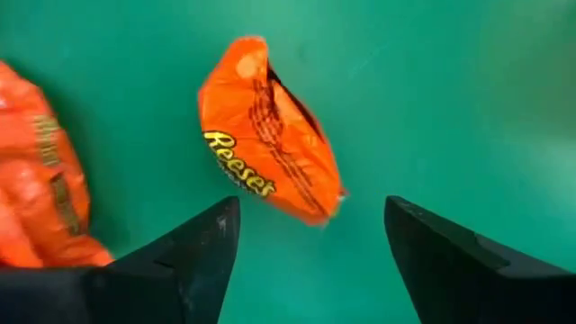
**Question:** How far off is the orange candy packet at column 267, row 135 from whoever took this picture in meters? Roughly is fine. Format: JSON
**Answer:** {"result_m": 0.10}

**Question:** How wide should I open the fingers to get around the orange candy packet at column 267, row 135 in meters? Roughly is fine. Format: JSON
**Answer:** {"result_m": 0.04}

